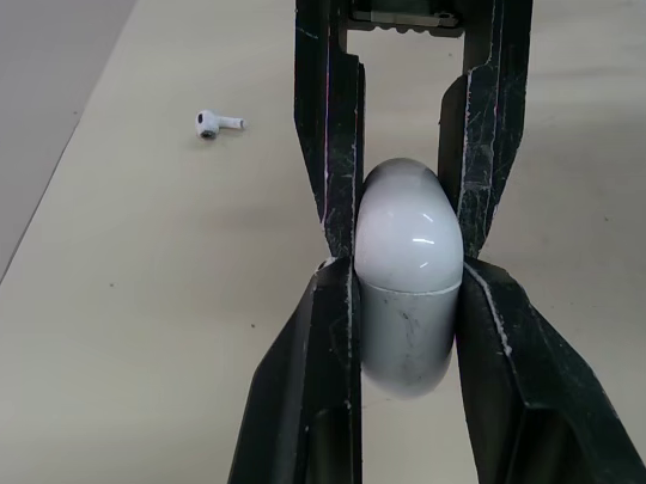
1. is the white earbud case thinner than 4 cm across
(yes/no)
yes
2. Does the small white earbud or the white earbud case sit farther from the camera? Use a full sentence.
From the camera's viewpoint, the farther of the small white earbud and the white earbud case is the small white earbud.
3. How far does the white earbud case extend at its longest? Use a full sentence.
Measured end to end, the white earbud case is approximately 4.7 cm.
